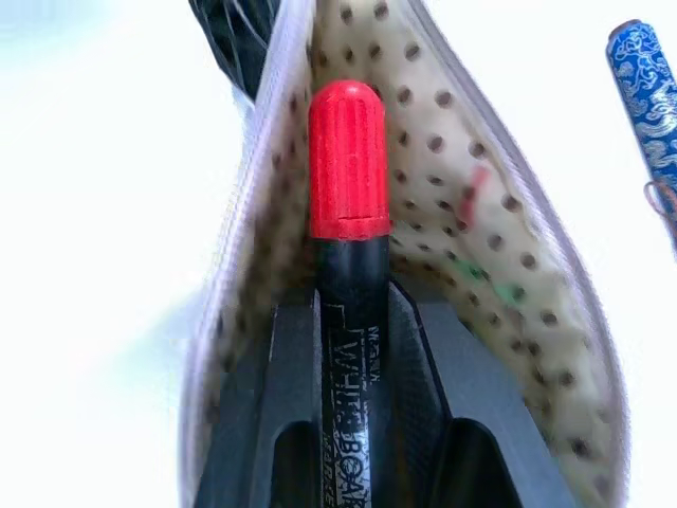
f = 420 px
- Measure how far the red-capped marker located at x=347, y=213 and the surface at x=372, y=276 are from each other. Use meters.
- 0.015 meters
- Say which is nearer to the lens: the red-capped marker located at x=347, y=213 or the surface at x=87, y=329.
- the red-capped marker located at x=347, y=213
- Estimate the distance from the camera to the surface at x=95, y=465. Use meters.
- 0.142 meters
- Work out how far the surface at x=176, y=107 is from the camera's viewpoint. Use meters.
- 0.196 meters
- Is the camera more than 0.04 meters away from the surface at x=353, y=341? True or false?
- true
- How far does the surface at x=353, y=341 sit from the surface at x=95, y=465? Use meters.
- 0.114 meters
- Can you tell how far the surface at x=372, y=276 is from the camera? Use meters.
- 0.090 meters
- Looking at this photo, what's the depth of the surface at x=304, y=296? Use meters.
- 0.086 meters
